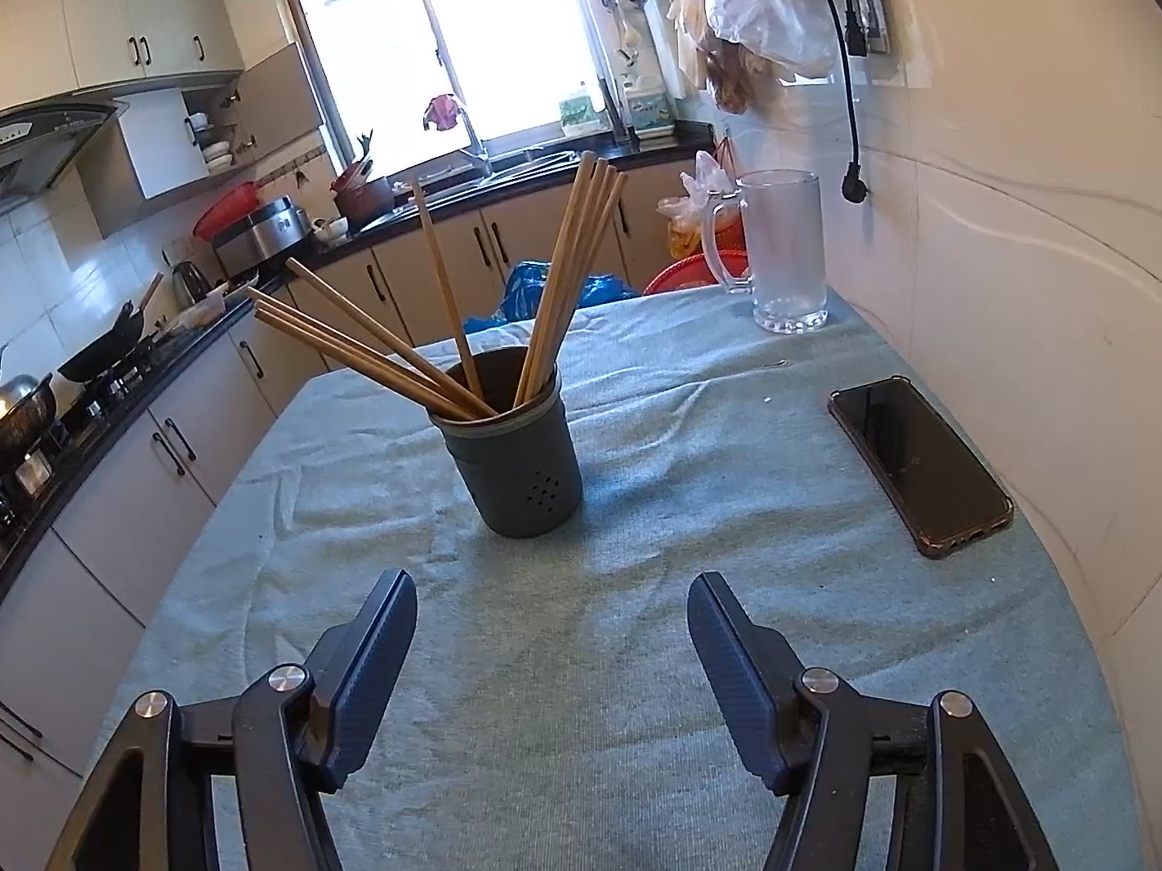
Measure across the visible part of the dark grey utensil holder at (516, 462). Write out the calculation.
Real span ≈ 12.5 cm
Opposite edges: (474, 356), (561, 524)
Apparent span = √((561 − 474)² + (524 − 356)²) = 189 px
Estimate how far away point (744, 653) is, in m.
0.090
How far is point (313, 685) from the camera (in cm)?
7.3
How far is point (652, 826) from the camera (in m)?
0.170
